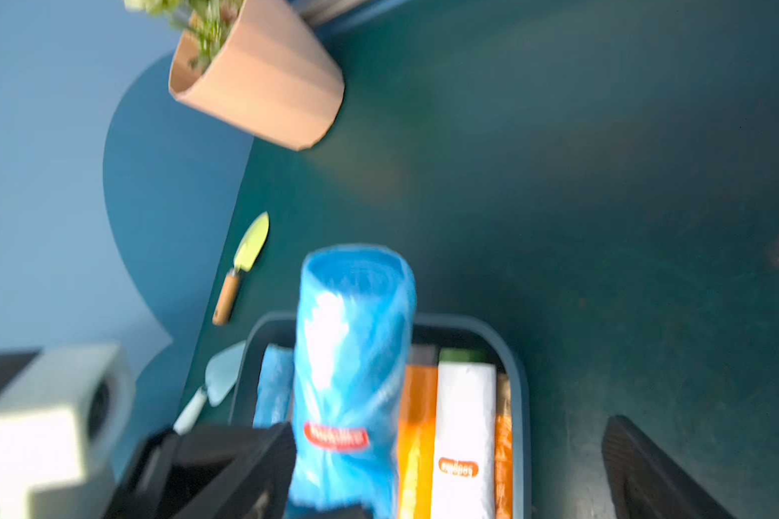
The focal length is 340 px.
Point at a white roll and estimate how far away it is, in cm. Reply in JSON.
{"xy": [462, 481], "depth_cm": 22.6}
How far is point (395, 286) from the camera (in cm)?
13.7
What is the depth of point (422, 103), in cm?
46.9
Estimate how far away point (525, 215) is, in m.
0.347
